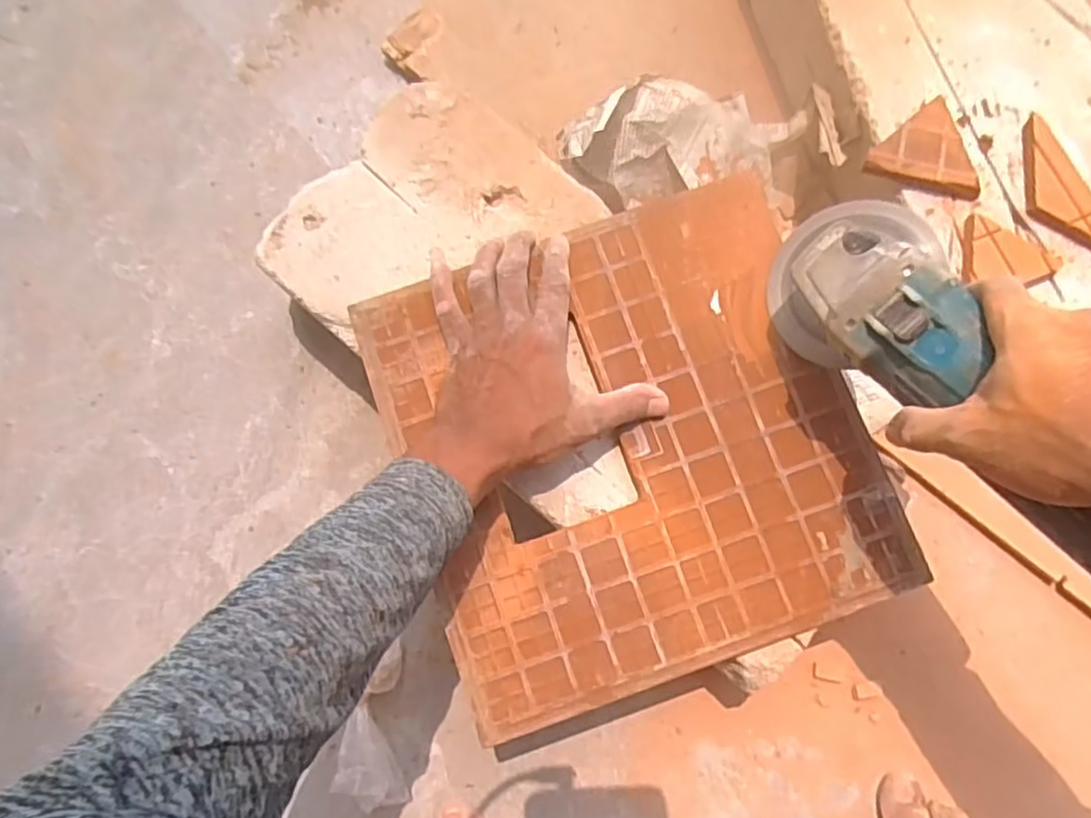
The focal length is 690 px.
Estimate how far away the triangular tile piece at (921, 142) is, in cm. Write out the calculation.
Endpoints: (863, 168), (974, 168)
Real span ~ 7.9 cm
Apparent span = 974 - 863 = 111 px
Distance = focal length * real span / apparent span = 690 * 7.9 / 111 = 49.1 cm
